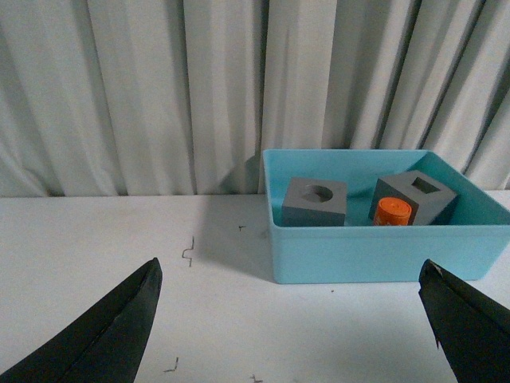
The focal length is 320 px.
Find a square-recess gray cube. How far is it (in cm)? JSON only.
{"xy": [314, 203], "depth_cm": 44.2}
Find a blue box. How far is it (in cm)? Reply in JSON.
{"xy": [360, 251], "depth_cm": 40.1}
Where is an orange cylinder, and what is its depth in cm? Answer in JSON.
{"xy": [394, 211], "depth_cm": 44.7}
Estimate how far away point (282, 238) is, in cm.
38.4
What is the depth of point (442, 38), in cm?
48.5
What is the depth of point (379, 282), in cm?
43.9
